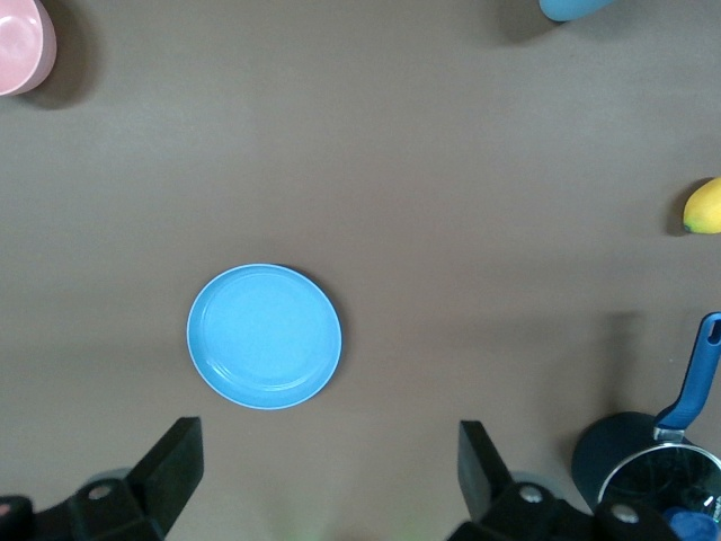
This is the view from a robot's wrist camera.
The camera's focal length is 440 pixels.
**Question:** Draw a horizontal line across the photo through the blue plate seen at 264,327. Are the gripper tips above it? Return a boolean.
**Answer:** false

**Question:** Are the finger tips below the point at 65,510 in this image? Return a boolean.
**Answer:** false

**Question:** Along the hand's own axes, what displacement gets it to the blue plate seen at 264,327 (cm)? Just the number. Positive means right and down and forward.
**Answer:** -12, 6, 41

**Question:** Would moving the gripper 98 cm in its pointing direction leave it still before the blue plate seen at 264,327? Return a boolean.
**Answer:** false

